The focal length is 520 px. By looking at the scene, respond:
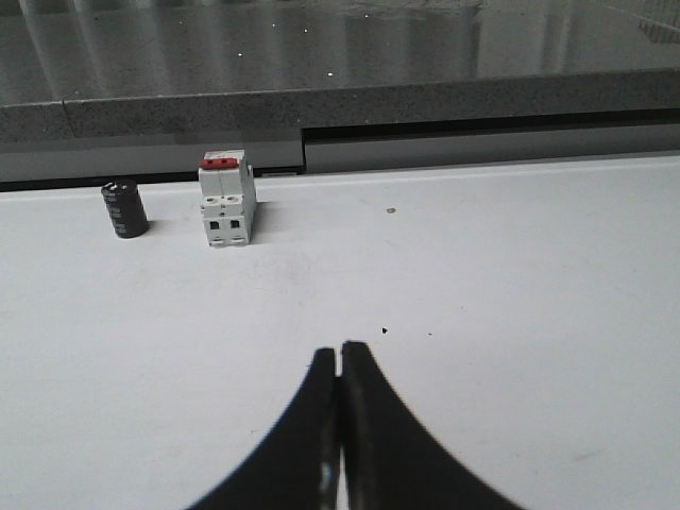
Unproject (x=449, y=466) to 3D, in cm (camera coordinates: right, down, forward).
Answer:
(1.5, 3.0, 6.9)

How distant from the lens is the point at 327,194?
1.742 feet

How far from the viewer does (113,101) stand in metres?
0.518

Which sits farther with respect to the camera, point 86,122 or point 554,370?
point 86,122

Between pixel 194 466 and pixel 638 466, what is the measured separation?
22.6 cm

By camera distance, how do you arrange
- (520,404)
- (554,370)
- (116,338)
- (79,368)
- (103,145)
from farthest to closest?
(103,145) → (116,338) → (79,368) → (554,370) → (520,404)

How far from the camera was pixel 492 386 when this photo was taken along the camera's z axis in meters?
0.313

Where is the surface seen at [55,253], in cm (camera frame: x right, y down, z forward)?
(-24.7, 0.9, 46.3)

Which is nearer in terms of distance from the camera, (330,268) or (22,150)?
(330,268)

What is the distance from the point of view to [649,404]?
29.7cm

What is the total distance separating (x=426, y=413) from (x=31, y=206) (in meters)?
0.458

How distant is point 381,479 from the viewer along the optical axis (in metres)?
0.066

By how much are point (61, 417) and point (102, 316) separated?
0.091m

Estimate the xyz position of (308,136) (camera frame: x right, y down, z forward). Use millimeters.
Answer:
(-31, -116, 574)

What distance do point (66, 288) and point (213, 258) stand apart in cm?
11.4

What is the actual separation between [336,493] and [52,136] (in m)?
0.575

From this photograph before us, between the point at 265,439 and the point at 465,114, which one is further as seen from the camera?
the point at 465,114

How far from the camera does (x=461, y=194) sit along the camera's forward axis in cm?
51.7

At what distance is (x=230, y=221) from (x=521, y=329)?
0.805 ft

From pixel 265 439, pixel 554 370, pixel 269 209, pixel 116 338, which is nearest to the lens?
pixel 265 439

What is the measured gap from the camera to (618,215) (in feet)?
1.539

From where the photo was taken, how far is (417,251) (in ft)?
1.436

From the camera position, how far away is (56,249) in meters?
0.468
